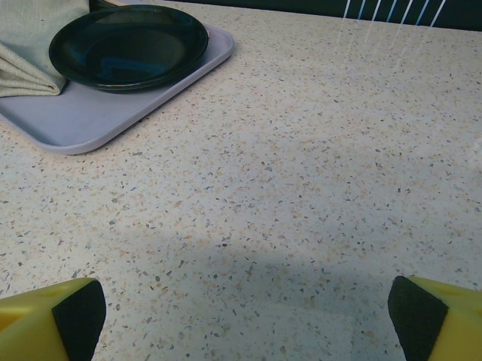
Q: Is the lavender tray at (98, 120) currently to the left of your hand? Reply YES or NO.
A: YES
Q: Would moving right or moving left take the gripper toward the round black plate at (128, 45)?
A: left
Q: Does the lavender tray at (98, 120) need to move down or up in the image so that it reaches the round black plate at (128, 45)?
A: up
